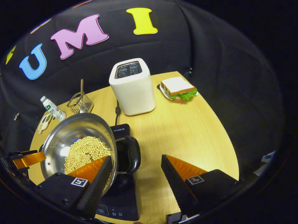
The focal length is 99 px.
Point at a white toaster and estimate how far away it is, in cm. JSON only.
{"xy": [131, 87], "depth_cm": 27.0}
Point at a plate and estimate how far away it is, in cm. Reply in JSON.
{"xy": [164, 92], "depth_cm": 39.0}
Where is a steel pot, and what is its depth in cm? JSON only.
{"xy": [66, 140], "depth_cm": 26.2}
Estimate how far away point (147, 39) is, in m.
0.48
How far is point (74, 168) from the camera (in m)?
0.21
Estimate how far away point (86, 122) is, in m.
0.26
